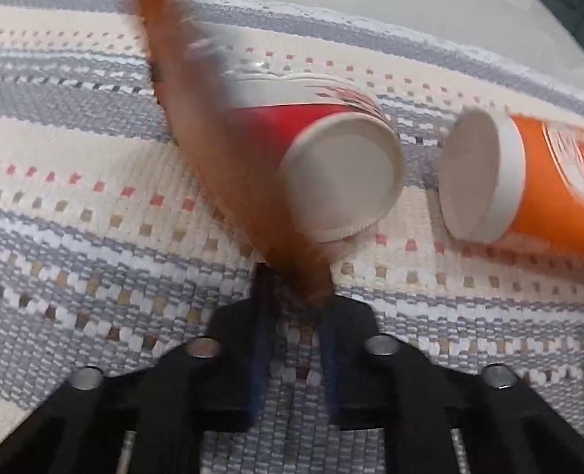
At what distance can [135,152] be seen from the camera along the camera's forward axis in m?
0.156

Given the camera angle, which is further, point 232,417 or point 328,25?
point 328,25

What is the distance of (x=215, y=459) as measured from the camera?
0.102m

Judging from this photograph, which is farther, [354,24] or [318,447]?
[354,24]

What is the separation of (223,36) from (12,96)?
0.453ft

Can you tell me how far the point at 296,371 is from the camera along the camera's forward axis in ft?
0.393

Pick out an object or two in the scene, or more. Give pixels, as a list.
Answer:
- orange wrapper (227, 135)

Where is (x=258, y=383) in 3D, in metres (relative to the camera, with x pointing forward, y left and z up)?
(0.077, 0.007, -0.031)

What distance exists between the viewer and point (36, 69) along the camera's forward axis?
0.584ft

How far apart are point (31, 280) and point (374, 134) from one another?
0.133 m

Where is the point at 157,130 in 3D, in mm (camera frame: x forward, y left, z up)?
(165, 63, 48)

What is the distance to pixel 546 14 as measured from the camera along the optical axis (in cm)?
39.3

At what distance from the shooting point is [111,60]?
19.0 centimetres

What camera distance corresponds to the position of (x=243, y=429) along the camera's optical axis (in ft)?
0.239

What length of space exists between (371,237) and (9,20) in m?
0.312

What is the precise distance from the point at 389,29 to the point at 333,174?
0.669 feet

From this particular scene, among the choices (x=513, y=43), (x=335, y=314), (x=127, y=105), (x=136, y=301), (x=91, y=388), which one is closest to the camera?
(x=91, y=388)

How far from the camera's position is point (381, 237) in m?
0.150
